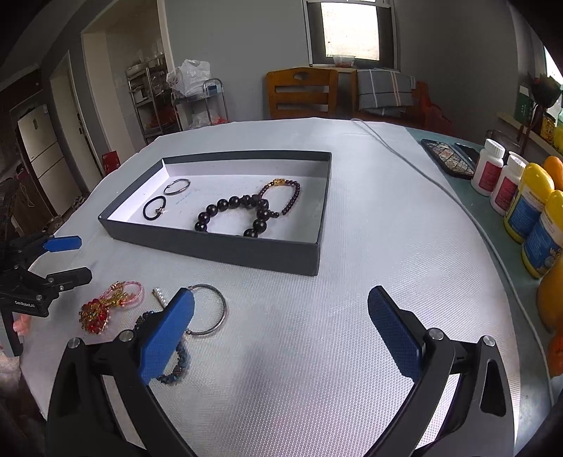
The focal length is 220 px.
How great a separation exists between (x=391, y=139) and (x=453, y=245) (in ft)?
1.01

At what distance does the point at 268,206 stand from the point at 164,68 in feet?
8.82

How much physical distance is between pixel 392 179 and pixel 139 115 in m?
2.77

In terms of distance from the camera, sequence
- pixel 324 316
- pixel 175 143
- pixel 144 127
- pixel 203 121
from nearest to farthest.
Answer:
pixel 324 316 → pixel 175 143 → pixel 203 121 → pixel 144 127

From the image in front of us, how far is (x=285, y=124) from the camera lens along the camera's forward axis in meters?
0.52

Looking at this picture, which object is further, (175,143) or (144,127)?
(144,127)

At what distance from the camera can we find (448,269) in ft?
0.54

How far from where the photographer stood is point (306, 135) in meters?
0.44

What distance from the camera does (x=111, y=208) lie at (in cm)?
24.4

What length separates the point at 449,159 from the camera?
31.3cm

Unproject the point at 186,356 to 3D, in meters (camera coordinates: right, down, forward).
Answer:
(-0.070, 0.095, 0.133)

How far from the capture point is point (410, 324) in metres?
0.07

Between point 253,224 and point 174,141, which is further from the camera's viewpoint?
point 174,141

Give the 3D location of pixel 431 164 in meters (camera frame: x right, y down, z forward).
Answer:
(0.281, -0.122, 0.313)

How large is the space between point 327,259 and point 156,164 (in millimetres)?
324

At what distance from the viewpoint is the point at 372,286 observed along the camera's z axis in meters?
0.17

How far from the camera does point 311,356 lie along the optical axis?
0.13 meters
